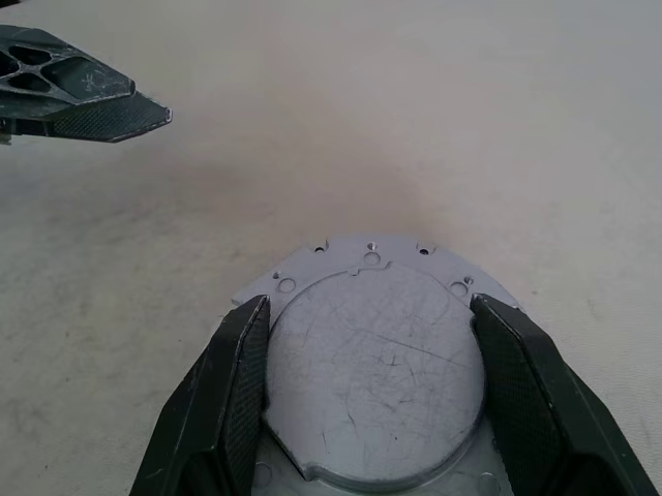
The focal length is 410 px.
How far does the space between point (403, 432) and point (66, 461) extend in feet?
0.333

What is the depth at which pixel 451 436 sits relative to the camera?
0.267ft

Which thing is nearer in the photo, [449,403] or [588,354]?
[449,403]

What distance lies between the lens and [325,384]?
0.090m

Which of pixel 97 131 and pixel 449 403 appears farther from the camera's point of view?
pixel 97 131

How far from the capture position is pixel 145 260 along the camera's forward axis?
0.173 metres

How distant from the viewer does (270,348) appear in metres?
0.097

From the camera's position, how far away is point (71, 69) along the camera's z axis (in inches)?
4.78

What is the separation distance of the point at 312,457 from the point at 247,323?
30mm

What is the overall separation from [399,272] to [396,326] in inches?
0.65

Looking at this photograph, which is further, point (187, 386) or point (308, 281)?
point (308, 281)

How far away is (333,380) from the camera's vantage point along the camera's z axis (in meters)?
0.090

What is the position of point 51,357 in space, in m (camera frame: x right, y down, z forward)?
(-0.098, 0.041, 0.143)

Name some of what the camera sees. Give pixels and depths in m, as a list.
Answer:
- lid (374, 357): 0.094 m

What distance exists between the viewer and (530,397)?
0.236 feet

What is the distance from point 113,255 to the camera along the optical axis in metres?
0.176

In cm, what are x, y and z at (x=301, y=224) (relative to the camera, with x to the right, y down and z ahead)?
(-1.1, -0.9, 18.4)

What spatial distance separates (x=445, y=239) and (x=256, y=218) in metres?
0.085
